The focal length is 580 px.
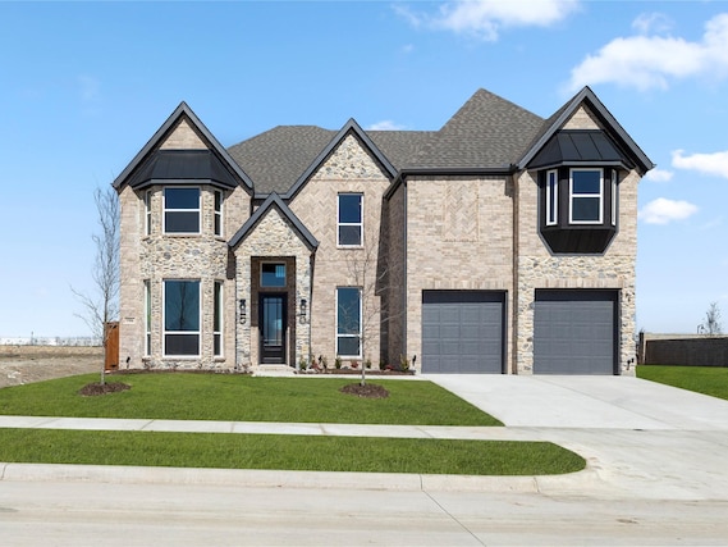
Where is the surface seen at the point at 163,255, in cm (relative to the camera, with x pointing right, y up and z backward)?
(-770, 69, -2259)

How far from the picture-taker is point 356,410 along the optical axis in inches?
556

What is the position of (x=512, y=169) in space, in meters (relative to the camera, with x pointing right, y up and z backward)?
(5.59, 3.90, -21.83)

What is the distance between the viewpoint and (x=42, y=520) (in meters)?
6.78

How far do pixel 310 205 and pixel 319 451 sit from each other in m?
15.8

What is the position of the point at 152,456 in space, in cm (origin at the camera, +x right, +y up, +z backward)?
(-336, -292, -939)

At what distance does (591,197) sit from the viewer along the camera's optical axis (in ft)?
69.2

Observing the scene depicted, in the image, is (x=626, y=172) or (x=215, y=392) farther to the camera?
(x=626, y=172)

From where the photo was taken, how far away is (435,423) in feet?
43.0

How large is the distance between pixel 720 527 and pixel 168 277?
1978 cm

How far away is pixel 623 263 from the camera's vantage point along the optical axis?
21.6 m

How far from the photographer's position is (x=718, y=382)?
19714 millimetres

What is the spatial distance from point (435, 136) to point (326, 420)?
14.4 metres

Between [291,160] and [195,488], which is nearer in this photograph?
[195,488]

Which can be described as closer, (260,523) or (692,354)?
(260,523)

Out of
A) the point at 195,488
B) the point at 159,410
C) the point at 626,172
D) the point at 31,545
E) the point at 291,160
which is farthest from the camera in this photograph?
the point at 291,160

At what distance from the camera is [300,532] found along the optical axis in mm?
6431

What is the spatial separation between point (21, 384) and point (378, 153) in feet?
50.4

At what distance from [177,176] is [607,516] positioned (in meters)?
19.5

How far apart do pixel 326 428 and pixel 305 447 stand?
86.7 inches

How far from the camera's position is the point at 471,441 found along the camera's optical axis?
1109cm

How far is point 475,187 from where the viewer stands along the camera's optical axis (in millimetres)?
22149

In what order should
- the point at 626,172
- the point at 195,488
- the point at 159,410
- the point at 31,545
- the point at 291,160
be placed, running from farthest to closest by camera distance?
the point at 291,160 > the point at 626,172 > the point at 159,410 > the point at 195,488 > the point at 31,545
